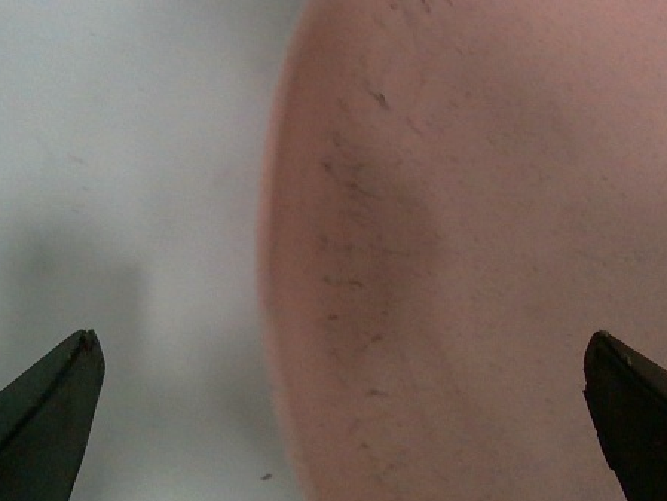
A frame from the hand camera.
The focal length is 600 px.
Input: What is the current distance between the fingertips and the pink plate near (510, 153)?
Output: It's 2.5 in.
